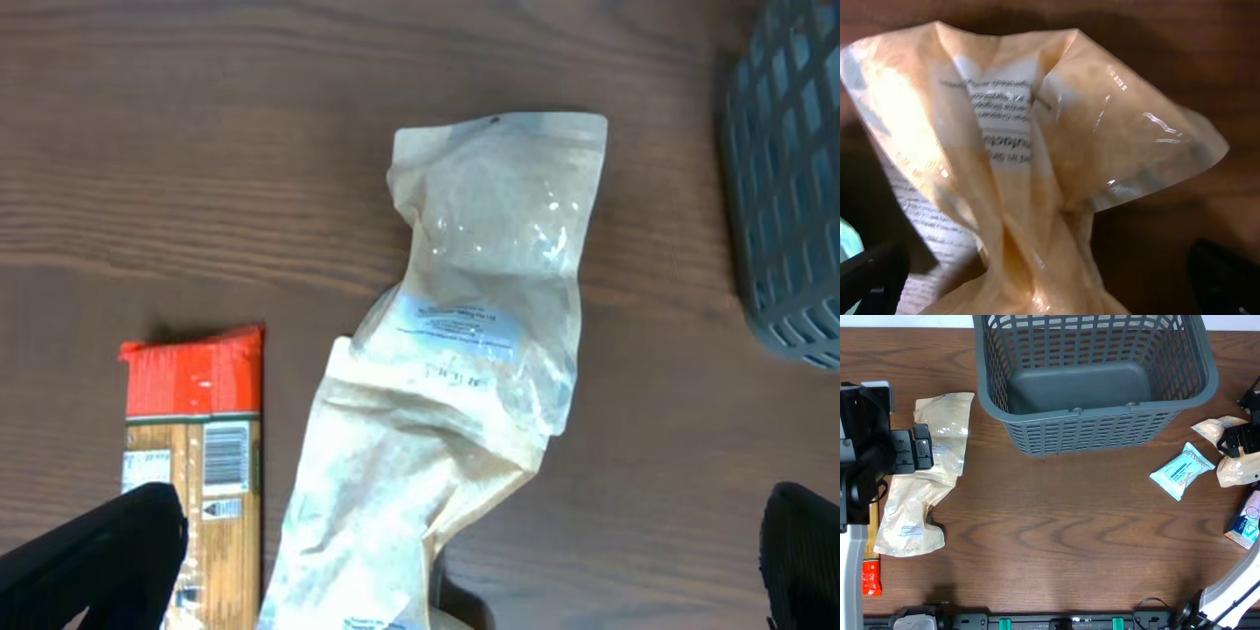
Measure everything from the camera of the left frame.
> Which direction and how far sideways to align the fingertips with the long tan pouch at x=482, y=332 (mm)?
Right by 19 millimeters.
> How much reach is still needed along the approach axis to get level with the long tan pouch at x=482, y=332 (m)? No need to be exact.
Approx. 0.22 meters.
